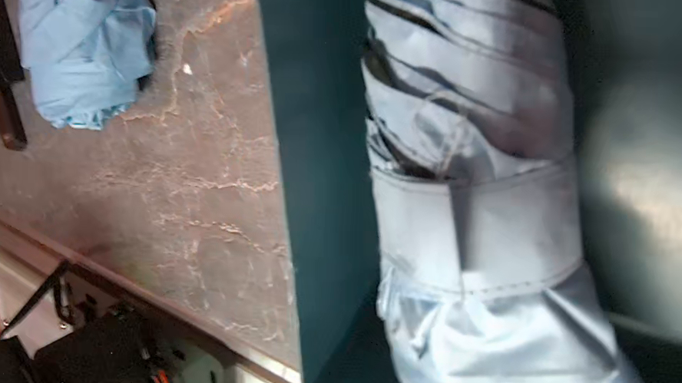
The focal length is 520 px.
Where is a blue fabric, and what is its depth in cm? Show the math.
Pixel: (85, 1)
Opposite edges: (21, 7), (150, 4)
Apparent span = √((150 − 21)² + (7 − 4)²) = 129 px
True span ≈ 6.5 cm
Distance = focal length × true span ÷ apparent span = 520 × 6.5 ÷ 129 = 26.2 cm
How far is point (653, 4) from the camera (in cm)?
14.7
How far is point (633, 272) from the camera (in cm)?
16.6
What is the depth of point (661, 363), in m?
0.17
